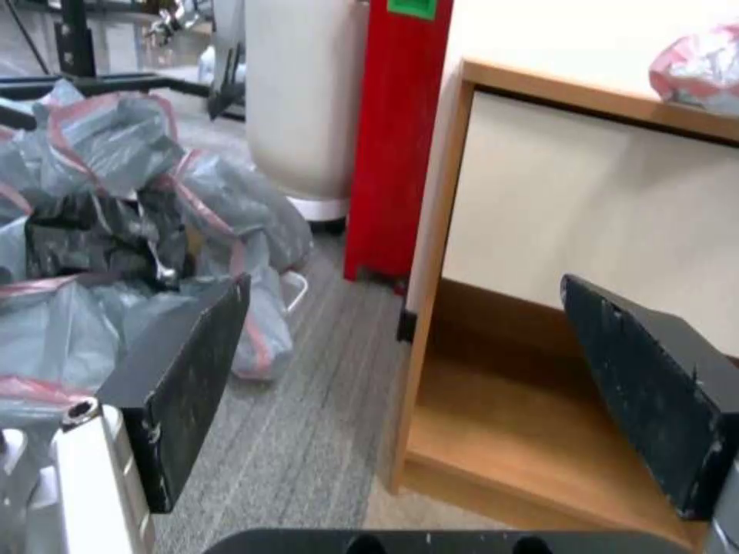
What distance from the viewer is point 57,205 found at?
0.62m

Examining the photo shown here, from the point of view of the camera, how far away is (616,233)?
0.36 metres

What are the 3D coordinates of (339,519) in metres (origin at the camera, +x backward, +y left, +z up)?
(-0.494, 0.041, -0.243)

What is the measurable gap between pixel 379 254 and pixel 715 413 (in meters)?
0.84

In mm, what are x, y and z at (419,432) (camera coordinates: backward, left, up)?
(-528, -70, -166)

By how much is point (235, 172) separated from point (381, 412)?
1.429 feet

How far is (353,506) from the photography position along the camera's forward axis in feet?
1.68

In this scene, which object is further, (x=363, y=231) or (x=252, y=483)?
(x=363, y=231)

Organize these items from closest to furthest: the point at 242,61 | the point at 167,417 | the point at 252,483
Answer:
the point at 167,417 → the point at 252,483 → the point at 242,61

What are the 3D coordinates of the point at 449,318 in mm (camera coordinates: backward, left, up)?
(-755, -161, -66)

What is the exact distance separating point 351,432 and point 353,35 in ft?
2.21

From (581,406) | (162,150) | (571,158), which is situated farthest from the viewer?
(162,150)

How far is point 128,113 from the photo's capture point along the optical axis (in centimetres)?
78.8

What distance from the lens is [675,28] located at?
56.1cm

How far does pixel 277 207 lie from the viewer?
0.80 metres

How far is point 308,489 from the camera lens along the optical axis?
1.692ft

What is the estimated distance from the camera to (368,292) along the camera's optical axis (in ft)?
2.99

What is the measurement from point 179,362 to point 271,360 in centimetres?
50.3

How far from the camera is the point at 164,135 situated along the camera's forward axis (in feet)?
2.61

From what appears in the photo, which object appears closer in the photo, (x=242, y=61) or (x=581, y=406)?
(x=581, y=406)

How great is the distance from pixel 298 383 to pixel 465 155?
1.434 ft

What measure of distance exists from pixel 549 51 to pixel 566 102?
13.19 inches

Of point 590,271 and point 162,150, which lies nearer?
point 590,271
